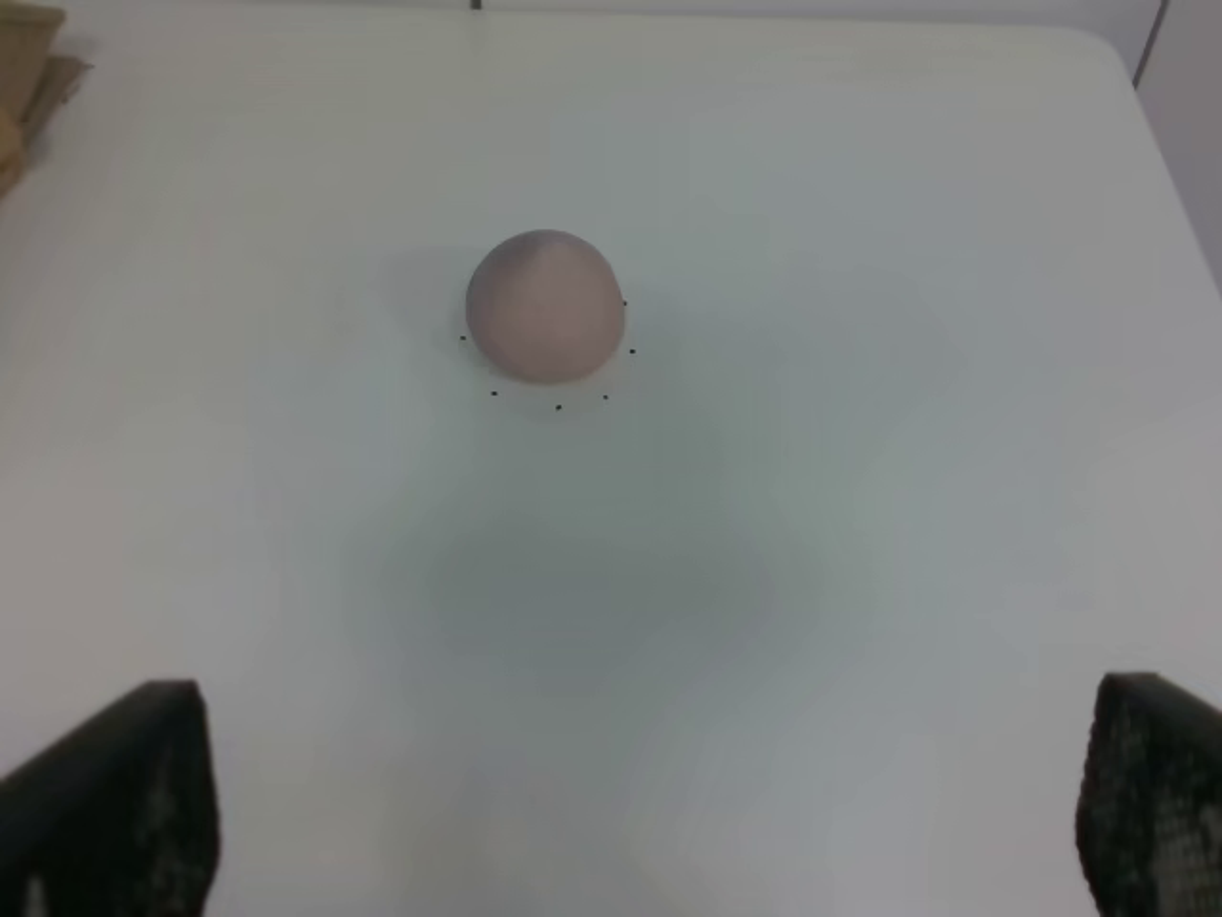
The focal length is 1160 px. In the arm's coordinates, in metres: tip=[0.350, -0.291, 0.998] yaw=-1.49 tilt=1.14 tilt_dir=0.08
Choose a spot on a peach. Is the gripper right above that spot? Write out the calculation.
Peach: pixel (548, 304)
Where the gripper would land: below the picture
Error right in the picture ≈ -0.018 m
Error up in the picture ≈ 0.306 m
Picture right, in the arm's axes = (cos(yaw), sin(yaw)) = (cos(-1.49), sin(-1.49)) = (0.081, -0.997)
Picture up, in the arm's axes = (-sin(yaw), cos(yaw)) = (0.997, 0.081)
Move = error right × picture right + error up × picture up = -0.018 × (0.081, -0.997) + 0.306 × (0.997, 0.081) = (0.304, 0.043) m
Goal = tip + move = (0.350, -0.291) + (0.304, 0.043) = (0.654, -0.248) m
Length of the move = √(0.304² + 0.043²) = 0.307 m
Lined up (within 0.02 m)? 0.307 ≥ 0.02, so no
